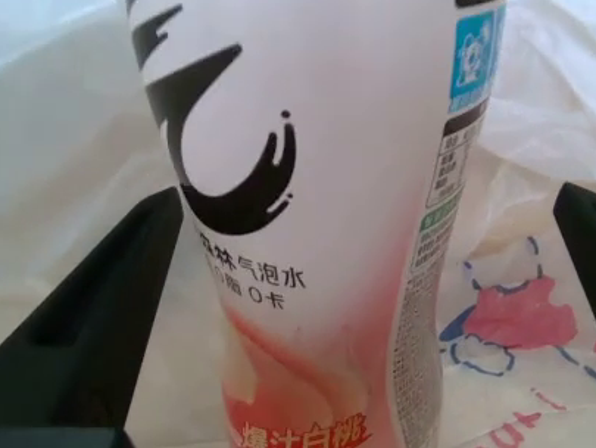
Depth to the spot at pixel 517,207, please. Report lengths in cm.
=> roughly 21.3 centimeters
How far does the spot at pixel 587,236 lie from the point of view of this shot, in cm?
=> roughly 10.1 centimeters
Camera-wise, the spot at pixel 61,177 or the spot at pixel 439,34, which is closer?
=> the spot at pixel 439,34
